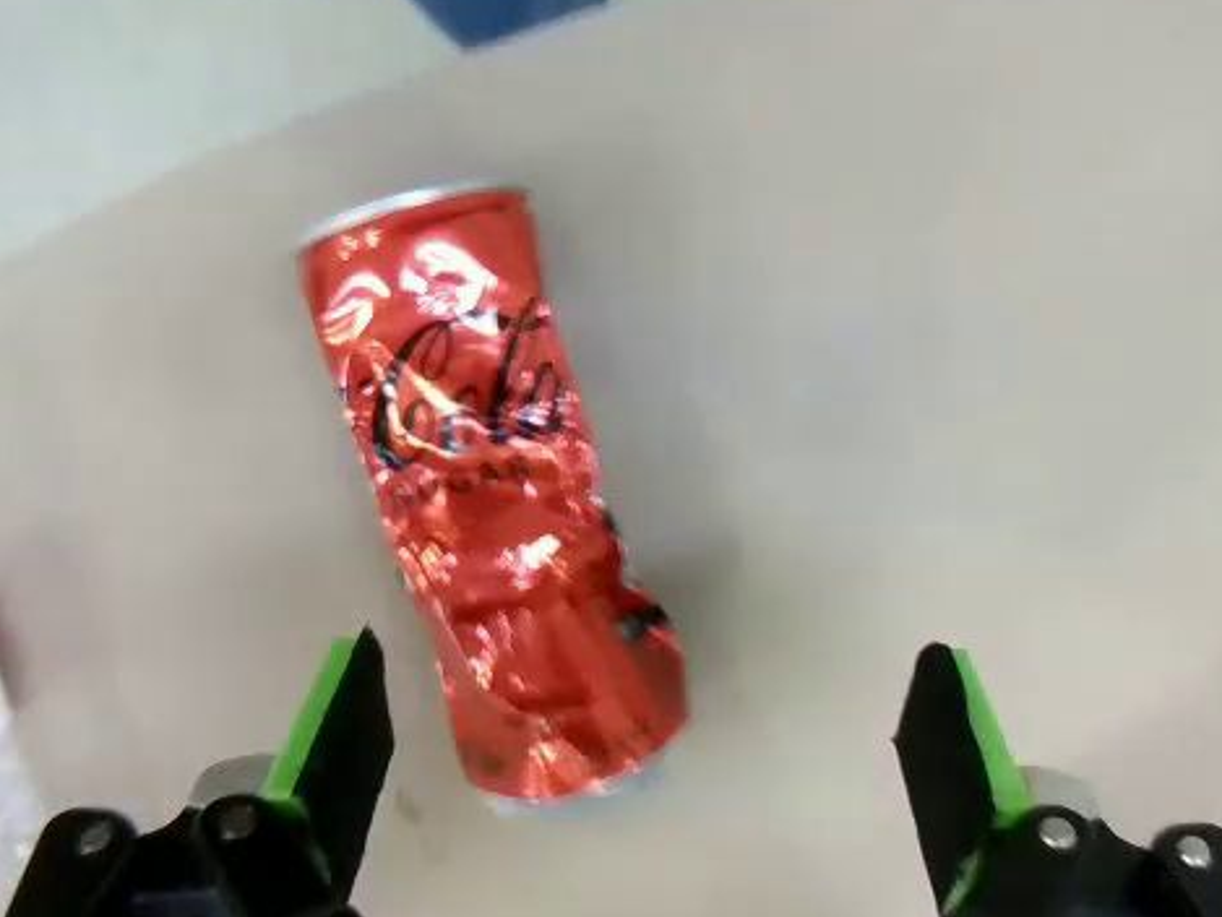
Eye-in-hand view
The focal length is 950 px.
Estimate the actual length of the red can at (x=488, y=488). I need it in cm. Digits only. 12.0
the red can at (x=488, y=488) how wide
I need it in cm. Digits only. 4.4
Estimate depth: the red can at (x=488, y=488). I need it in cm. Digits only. 17.9
